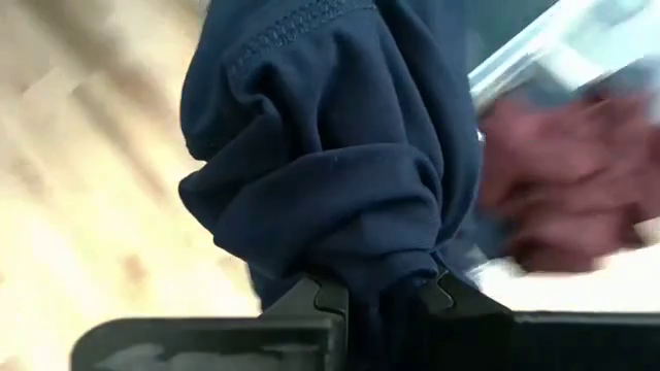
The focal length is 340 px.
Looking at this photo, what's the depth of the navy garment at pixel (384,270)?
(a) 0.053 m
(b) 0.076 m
b
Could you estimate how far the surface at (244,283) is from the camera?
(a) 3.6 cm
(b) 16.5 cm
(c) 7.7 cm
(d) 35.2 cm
d
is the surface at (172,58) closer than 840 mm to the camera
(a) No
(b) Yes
b
